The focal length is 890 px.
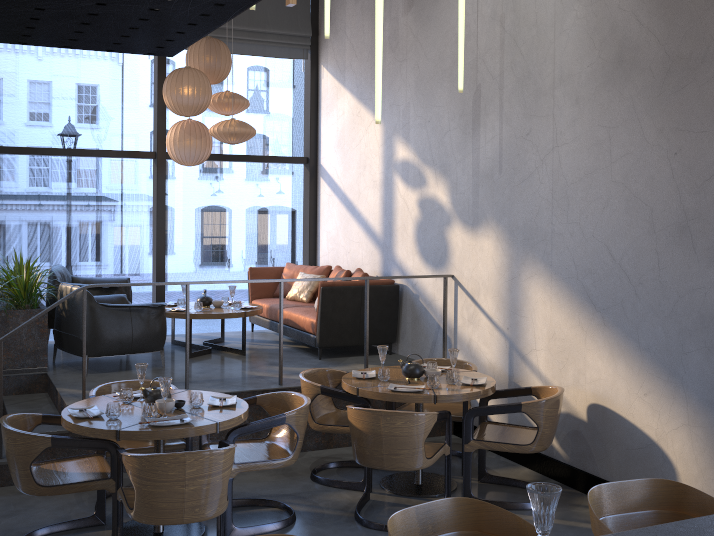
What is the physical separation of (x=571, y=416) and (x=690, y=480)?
112 cm

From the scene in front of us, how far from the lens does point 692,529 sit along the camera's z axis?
246 cm

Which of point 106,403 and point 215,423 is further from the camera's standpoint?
point 106,403

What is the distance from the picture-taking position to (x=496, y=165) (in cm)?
715

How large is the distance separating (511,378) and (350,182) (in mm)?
3480

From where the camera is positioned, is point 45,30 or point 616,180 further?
point 616,180

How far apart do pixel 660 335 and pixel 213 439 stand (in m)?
3.41

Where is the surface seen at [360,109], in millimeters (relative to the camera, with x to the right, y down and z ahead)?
(37, -1702, 9450)

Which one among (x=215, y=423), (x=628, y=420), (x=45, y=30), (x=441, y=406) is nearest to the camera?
(x=45, y=30)

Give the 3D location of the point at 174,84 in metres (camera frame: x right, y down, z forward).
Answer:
(-1.72, -1.73, 8.29)

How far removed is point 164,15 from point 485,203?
5.95 metres

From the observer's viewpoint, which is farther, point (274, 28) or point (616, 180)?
point (274, 28)

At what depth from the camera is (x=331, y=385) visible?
22.4ft

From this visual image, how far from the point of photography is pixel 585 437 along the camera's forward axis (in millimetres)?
6252

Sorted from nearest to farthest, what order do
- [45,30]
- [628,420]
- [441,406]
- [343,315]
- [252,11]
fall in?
[45,30] → [628,420] → [441,406] → [343,315] → [252,11]

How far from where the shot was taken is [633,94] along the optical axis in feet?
18.7

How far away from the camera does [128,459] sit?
14.7 ft

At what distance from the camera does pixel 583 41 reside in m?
6.14

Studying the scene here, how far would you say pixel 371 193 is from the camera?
364 inches

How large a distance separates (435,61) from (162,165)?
346 centimetres

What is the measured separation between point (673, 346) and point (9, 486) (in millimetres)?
4570

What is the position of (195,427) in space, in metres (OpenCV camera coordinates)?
(-0.89, 0.88, 4.95)

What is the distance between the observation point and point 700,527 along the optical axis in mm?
2476
